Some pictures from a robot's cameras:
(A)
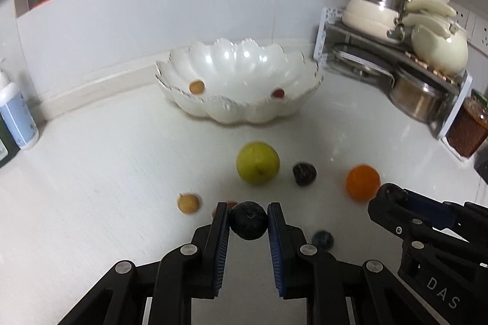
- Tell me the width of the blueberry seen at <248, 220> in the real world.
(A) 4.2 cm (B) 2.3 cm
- B
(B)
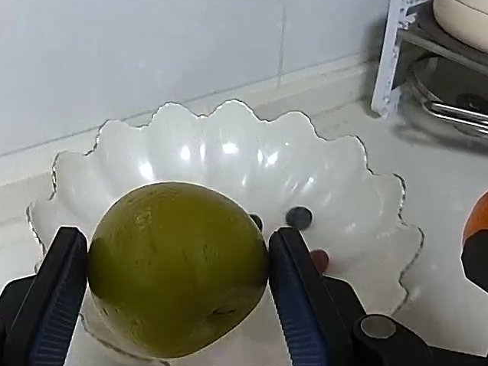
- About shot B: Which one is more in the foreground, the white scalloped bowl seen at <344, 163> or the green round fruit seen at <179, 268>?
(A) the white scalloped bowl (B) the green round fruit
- B
